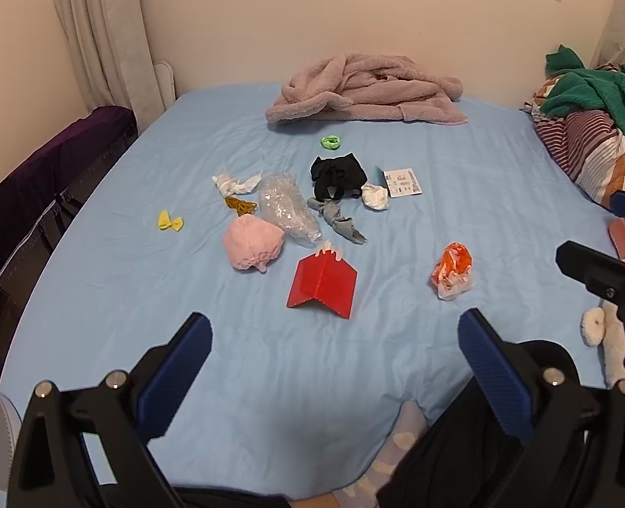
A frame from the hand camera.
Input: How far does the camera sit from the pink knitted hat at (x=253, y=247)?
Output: 489 mm
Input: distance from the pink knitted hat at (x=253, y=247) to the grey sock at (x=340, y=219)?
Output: 172 mm
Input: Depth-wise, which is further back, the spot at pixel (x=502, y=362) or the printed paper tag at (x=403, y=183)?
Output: the printed paper tag at (x=403, y=183)
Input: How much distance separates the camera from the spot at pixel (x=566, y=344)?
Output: 382 mm
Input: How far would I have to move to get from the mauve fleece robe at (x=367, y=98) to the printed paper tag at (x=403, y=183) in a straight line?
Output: 332 mm
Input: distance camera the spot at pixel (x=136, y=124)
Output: 1023 mm
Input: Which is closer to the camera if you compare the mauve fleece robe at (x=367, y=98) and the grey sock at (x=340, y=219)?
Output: the grey sock
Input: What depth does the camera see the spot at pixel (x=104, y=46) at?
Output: 750 mm
